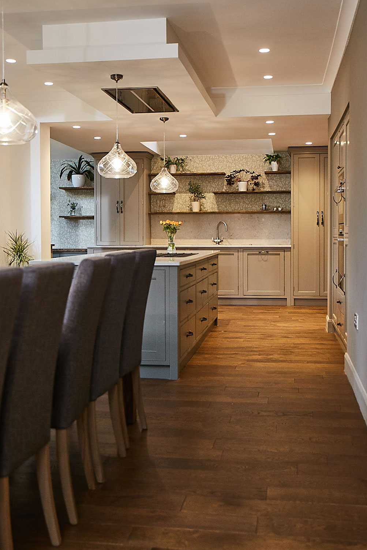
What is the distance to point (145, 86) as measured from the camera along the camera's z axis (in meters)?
4.83

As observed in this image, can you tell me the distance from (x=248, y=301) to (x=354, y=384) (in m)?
4.89

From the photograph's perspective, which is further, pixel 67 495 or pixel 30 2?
pixel 30 2

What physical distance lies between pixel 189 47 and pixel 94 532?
4.01 meters

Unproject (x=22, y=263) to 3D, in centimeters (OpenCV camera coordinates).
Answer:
(-191, -14, 657)

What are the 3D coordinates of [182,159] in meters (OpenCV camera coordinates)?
(-0.01, -1.94, 9.24)

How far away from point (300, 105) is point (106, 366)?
4.63 m

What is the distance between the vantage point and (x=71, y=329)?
1.98 meters

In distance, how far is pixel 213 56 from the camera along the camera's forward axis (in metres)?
4.99

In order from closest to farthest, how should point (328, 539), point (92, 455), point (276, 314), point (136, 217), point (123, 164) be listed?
1. point (328, 539)
2. point (92, 455)
3. point (123, 164)
4. point (276, 314)
5. point (136, 217)

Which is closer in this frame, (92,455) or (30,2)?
(92,455)

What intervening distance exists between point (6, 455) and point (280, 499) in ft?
3.74

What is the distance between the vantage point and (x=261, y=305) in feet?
27.7

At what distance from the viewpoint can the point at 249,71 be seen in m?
5.49

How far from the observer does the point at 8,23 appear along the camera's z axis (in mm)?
4210

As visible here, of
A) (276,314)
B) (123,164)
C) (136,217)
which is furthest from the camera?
(136,217)

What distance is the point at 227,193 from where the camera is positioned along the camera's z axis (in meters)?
9.10

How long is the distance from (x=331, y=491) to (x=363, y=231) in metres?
1.67

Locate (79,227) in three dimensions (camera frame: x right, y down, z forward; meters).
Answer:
(-1.86, -0.86, 9.94)

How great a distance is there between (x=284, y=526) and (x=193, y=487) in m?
0.44

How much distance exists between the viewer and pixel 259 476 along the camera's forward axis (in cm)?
238

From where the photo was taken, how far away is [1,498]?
5.00 ft
